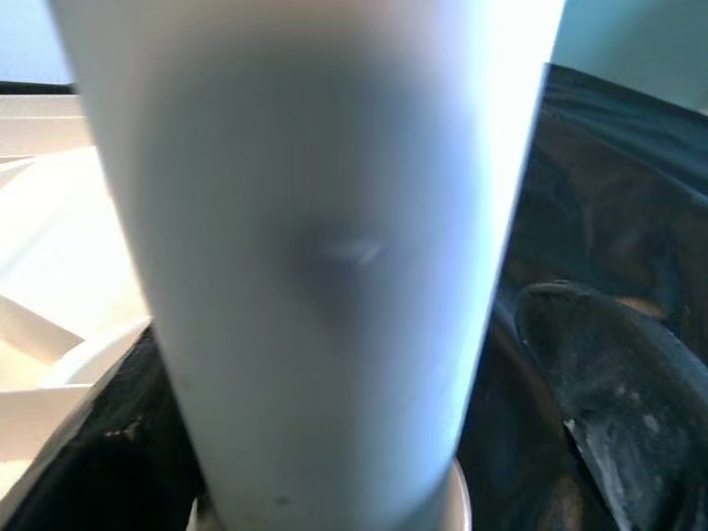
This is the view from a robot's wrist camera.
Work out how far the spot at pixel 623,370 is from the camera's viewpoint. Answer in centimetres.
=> Somewhere near 7.3cm.
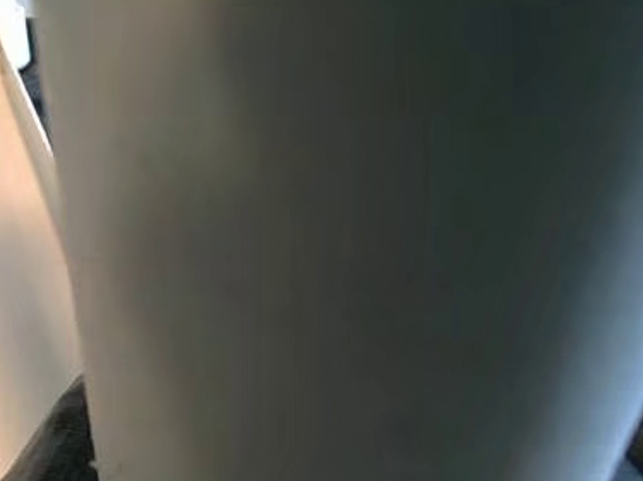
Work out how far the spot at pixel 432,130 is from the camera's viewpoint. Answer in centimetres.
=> Somewhere near 4.4cm.
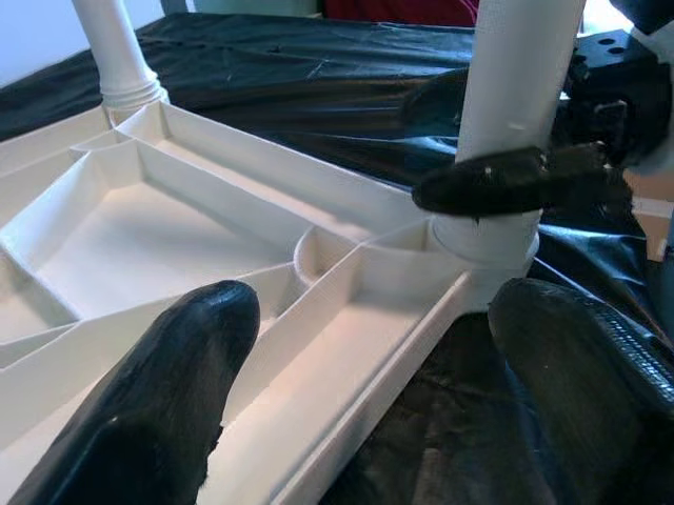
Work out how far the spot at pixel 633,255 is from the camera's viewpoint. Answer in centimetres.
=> Somewhere near 24.5cm.
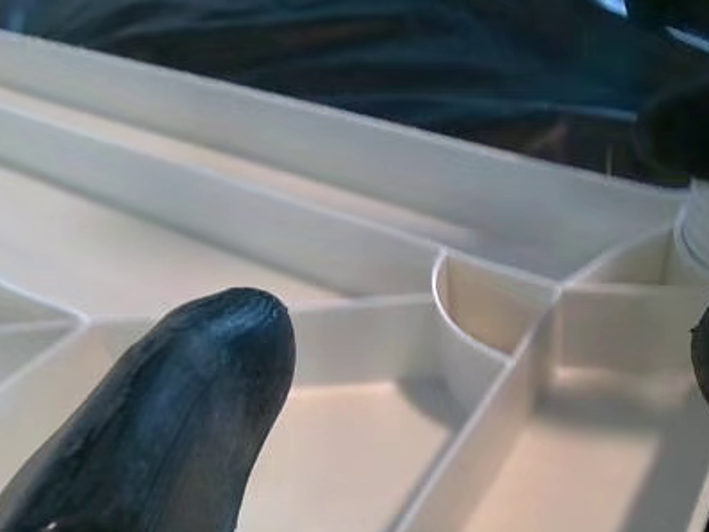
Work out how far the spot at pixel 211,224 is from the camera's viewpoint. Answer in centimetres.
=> Somewhere near 25.7cm.
